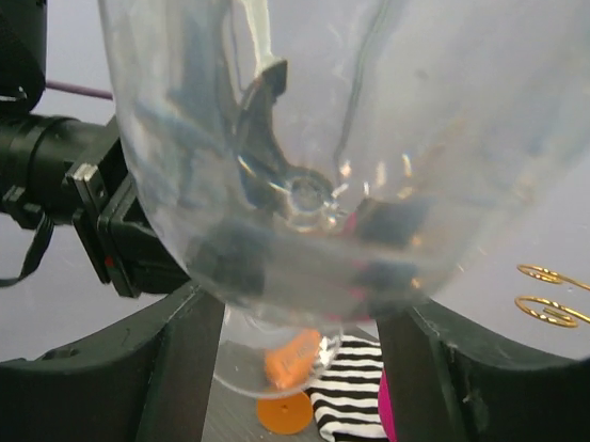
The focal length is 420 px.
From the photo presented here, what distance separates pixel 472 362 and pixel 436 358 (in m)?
0.014

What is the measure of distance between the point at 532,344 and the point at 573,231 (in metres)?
0.197

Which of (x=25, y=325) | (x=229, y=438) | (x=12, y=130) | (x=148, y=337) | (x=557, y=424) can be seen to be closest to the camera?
(x=557, y=424)

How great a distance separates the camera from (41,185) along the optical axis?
0.203 meters

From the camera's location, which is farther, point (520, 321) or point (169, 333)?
point (520, 321)

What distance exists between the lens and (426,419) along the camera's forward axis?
0.085 meters

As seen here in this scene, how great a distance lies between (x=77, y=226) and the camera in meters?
0.178

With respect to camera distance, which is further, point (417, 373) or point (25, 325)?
point (25, 325)

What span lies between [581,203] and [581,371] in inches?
27.89

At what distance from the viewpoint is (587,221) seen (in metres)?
0.616

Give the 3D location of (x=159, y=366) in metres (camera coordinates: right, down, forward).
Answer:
(-0.027, 0.029, 0.083)

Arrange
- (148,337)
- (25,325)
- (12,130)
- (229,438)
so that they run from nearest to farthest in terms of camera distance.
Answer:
(148,337) → (12,130) → (229,438) → (25,325)

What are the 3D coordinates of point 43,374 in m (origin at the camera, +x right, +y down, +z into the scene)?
(-0.028, 0.017, 0.047)

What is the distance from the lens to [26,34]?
0.681 feet

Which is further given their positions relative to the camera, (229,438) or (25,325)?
(25,325)

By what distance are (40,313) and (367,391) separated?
1.696 ft

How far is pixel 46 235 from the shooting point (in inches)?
8.55

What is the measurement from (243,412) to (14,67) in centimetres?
52.3

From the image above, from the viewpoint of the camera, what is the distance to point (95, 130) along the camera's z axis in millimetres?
211

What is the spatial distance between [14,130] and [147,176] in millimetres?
75

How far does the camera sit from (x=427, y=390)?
0.083m

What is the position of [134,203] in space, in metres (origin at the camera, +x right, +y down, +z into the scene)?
(-0.069, -0.008, 0.183)

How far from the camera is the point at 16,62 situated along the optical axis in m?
0.207
